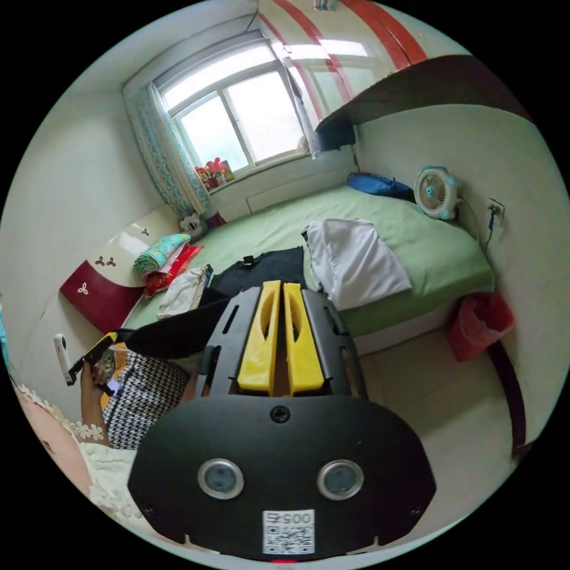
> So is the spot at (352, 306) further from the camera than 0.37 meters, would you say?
Yes
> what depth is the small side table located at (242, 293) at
I can't see the small side table here.
